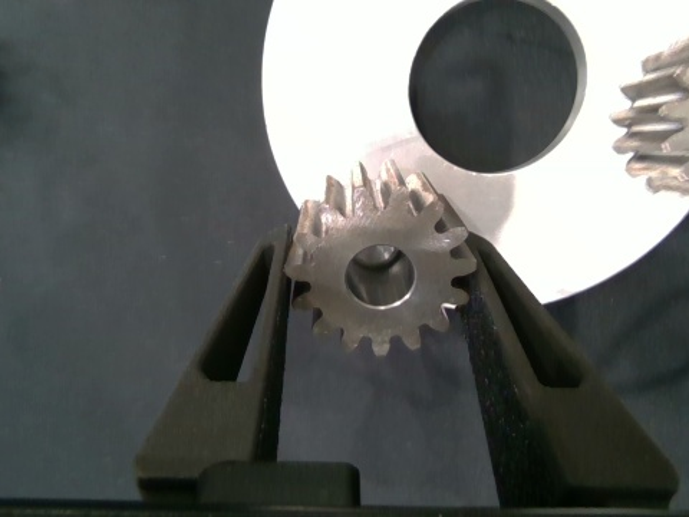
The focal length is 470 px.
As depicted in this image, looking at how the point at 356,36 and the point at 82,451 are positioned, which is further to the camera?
the point at 82,451

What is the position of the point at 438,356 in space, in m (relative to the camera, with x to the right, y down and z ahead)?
(0.033, 0.035, 0.167)

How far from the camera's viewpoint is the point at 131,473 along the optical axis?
186 mm

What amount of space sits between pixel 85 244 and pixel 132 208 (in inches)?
0.91

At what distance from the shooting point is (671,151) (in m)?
0.117

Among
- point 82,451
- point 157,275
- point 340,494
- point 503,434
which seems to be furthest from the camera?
point 82,451

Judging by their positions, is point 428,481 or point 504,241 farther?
point 428,481

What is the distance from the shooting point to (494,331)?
0.090 m

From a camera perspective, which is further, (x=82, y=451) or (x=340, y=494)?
(x=82, y=451)

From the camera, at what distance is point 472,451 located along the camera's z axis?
0.176m

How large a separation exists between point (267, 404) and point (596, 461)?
0.049 m

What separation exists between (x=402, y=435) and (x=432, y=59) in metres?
0.132

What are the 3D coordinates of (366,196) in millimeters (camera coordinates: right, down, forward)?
(5, -13, 99)

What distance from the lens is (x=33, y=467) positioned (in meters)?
0.188

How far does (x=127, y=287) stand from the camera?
16.6 cm

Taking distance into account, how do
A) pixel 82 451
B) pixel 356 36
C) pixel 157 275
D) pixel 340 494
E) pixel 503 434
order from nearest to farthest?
pixel 340 494
pixel 503 434
pixel 356 36
pixel 157 275
pixel 82 451

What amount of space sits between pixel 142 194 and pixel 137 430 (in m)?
0.093

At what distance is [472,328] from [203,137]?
10.4 cm

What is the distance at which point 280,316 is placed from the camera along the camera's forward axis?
0.309 ft

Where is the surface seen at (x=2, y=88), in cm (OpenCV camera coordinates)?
(-11.5, -5.7, 15.2)

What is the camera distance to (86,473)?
0.187m

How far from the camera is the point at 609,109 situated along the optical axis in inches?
5.34
